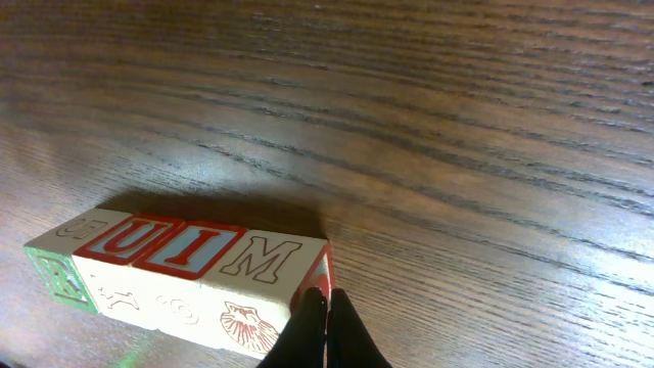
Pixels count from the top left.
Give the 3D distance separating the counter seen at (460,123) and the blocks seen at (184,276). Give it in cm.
Best guess: 9.0 centimetres.
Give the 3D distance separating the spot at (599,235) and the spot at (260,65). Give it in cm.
Best guess: 9.8 centimetres.
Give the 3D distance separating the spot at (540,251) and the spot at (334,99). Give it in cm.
Best guess: 6.8 centimetres.
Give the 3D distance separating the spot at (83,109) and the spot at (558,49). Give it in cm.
Best guess: 15.7 centimetres.
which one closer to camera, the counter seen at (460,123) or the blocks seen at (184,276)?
Pretty sure it's the counter.
